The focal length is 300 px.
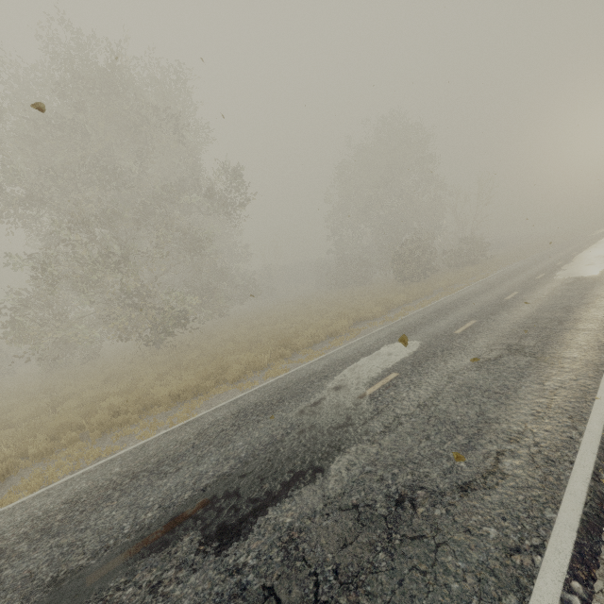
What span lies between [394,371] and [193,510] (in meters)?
5.30

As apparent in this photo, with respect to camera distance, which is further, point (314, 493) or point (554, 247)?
point (554, 247)

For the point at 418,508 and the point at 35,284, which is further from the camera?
the point at 35,284

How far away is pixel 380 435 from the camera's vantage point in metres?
5.10

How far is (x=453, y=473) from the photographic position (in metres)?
3.99

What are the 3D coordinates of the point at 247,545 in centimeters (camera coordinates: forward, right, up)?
(353, -63, -284)

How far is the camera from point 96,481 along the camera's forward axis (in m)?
5.71

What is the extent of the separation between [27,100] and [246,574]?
2505 centimetres

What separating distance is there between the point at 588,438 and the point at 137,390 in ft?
36.1

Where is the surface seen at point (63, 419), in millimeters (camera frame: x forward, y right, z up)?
(8898, -7021, -3462)

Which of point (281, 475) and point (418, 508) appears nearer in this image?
point (418, 508)

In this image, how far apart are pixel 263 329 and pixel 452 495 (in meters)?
15.8

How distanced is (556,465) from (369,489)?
2.36 meters

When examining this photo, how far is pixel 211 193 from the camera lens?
1756 centimetres

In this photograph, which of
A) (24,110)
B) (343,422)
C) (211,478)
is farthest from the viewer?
(24,110)

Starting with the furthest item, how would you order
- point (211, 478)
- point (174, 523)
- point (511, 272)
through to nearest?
point (511, 272) > point (211, 478) > point (174, 523)

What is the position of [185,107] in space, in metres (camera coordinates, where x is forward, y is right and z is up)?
(20.59, -7.95, 13.29)

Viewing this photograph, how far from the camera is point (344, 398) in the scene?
22.2ft

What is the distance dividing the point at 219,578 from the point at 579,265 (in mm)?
22181

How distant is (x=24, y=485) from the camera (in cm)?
645

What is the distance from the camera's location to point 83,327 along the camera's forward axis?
16375mm

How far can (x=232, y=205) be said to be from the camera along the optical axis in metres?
19.9

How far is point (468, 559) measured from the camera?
2916mm
